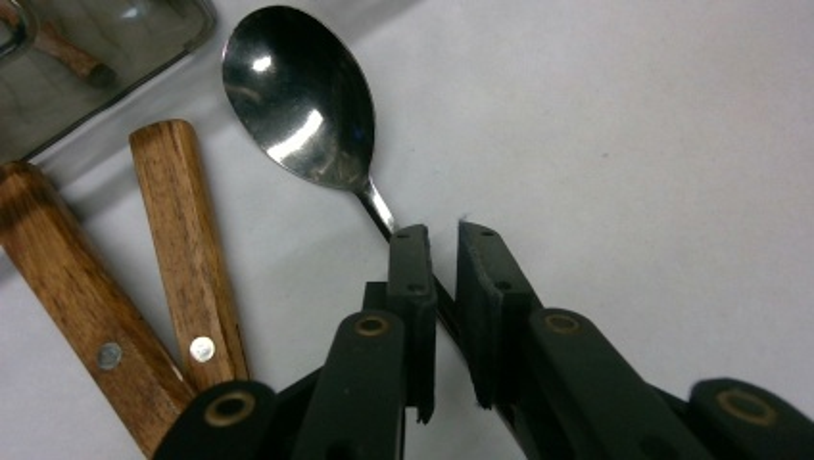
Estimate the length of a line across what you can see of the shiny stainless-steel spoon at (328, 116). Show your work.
Real size ≈ 3.0 cm
Endpoints: (276, 162), (367, 83)
Apparent size = √((367 - 276)² + (162 - 83)²) = 121 px
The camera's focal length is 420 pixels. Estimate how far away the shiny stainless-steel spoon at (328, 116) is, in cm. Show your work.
Distance from the camera = focal length × real size / apparent size = 420 × 3.0 / 121 = 10.4 cm
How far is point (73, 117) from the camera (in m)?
0.11
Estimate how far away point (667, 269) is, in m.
0.12
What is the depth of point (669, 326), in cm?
11.5
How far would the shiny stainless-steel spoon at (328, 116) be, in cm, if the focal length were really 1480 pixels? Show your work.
Distance from the camera = focal length × real size / apparent size = 1480 × 3.0 / 121 = 36.7 cm
